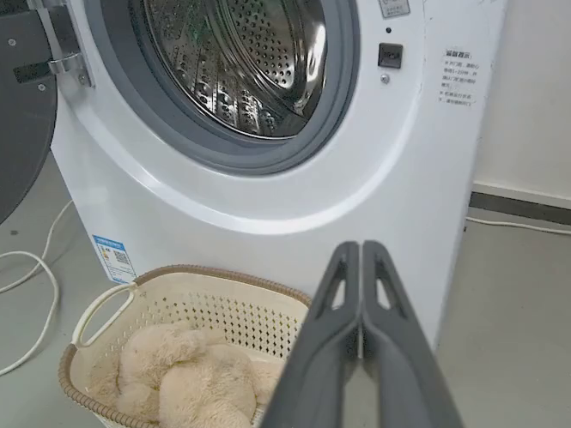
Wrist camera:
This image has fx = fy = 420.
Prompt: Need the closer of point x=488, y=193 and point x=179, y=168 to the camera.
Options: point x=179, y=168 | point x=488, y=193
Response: point x=179, y=168

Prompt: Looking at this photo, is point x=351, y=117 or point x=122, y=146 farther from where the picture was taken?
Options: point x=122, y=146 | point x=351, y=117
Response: point x=122, y=146

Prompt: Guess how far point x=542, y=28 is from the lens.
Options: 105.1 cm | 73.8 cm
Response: 73.8 cm

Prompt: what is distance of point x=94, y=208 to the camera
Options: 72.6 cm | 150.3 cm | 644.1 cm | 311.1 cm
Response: 72.6 cm

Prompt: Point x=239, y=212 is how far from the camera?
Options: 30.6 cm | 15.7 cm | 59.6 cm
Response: 59.6 cm

